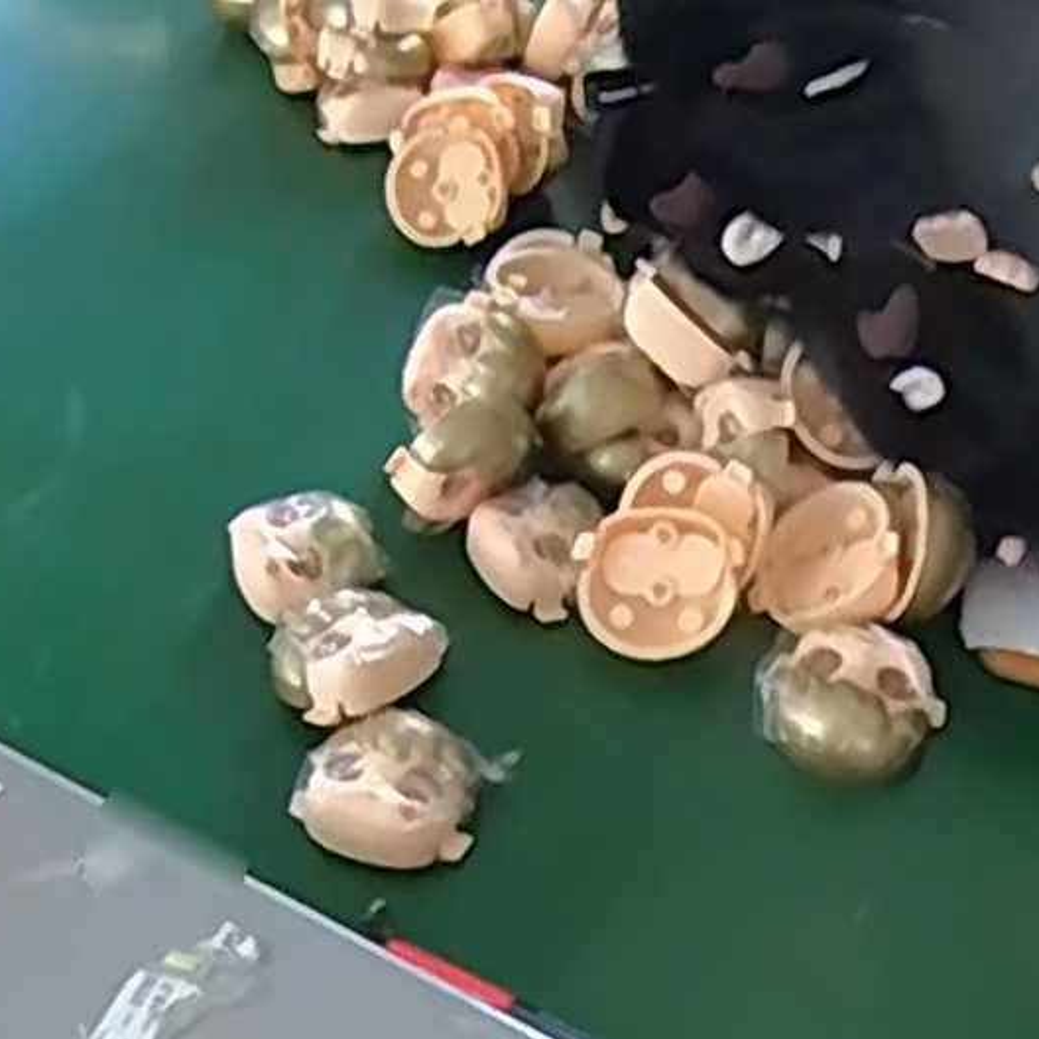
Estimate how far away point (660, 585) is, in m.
0.470
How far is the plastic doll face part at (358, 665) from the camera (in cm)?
46.3
